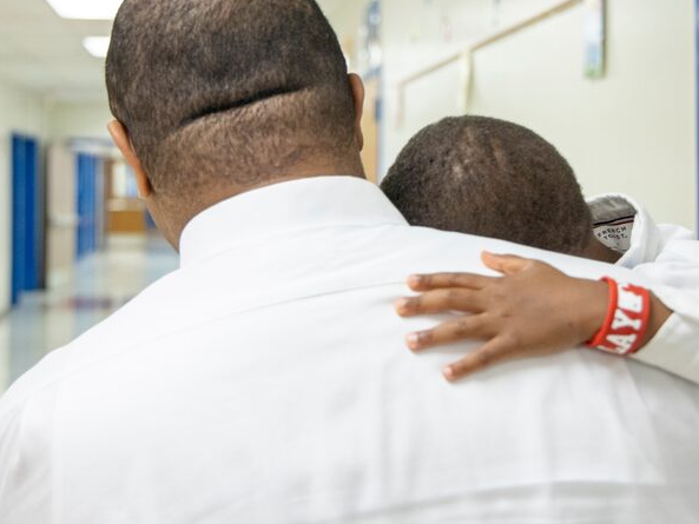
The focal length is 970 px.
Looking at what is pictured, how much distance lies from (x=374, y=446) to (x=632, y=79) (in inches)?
83.4

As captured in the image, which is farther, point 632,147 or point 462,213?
point 632,147

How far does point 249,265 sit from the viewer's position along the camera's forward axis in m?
0.90

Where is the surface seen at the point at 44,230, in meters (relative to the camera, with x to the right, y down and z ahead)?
(-4.30, -0.45, 13.74)

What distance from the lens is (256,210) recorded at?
0.90 meters

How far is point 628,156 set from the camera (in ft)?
8.96

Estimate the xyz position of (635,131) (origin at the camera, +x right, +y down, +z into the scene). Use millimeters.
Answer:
(793, -362, 2680)

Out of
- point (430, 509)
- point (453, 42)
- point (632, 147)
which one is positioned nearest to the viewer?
point (430, 509)

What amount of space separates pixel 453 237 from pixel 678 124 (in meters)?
1.69

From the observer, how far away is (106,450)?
33.3 inches

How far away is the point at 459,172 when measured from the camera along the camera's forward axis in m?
1.04

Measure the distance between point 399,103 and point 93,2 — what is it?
122 inches

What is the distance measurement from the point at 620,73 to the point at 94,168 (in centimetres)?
1962

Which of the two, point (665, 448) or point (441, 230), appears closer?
point (665, 448)

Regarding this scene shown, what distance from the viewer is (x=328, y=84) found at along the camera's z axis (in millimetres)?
943

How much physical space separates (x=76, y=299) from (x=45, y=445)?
38.4 feet

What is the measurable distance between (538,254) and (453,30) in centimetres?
383

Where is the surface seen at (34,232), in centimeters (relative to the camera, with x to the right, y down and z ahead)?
(-432, -40, 1340)

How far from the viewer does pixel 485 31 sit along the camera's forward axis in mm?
4077

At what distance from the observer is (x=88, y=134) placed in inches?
589

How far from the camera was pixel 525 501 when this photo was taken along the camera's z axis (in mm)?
837

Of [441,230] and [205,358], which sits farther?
[441,230]

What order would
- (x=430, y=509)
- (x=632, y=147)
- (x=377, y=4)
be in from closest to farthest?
(x=430, y=509)
(x=632, y=147)
(x=377, y=4)
